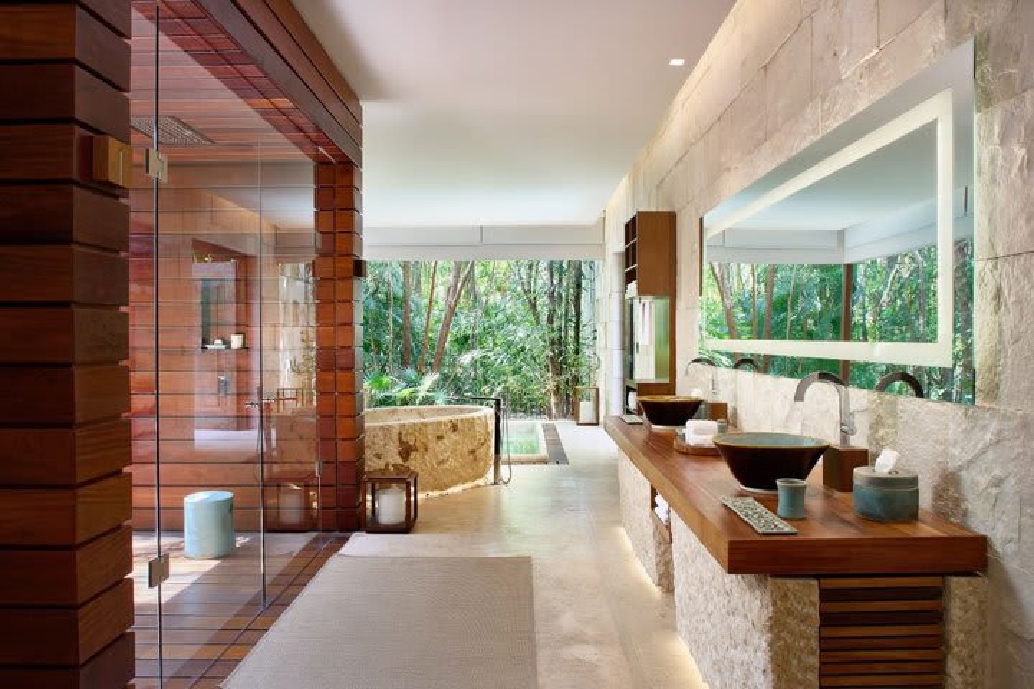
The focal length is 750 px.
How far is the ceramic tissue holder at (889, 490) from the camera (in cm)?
192.9
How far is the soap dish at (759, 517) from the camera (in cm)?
196.1
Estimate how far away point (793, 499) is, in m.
1.98
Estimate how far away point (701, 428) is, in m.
3.10
